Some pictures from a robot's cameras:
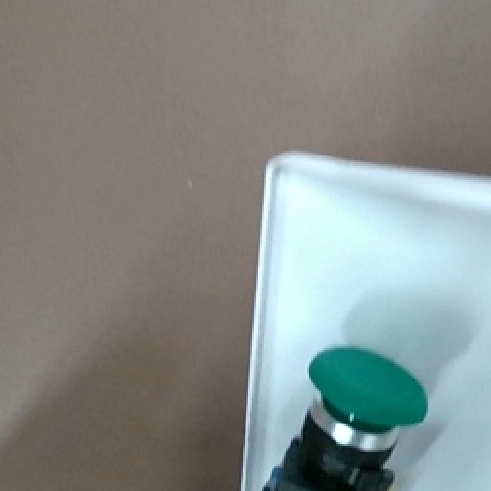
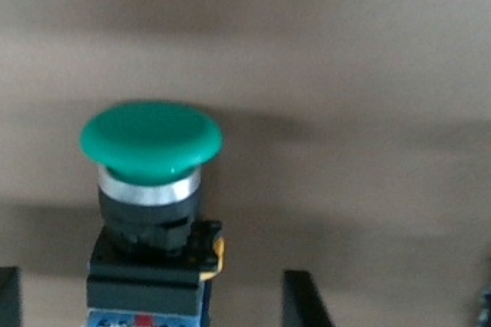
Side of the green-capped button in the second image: left.
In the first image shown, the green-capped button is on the right.
